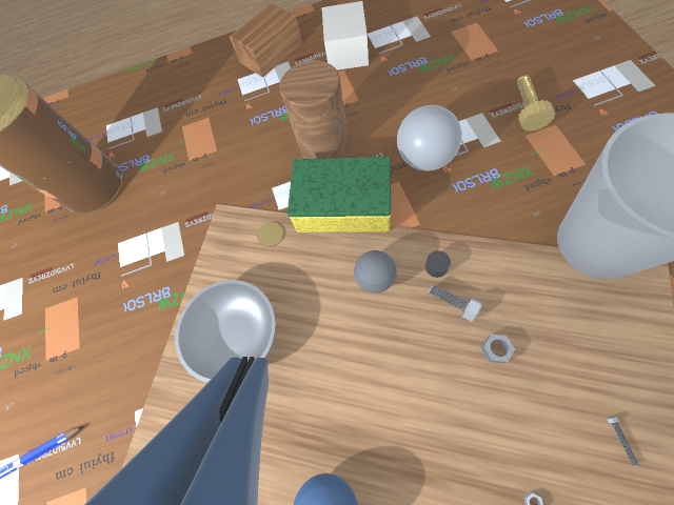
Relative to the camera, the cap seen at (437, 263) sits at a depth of 30.4 cm.
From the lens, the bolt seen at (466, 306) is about 29.1 cm away.
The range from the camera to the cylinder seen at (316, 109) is 30.0 cm.
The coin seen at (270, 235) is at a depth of 34.6 cm.
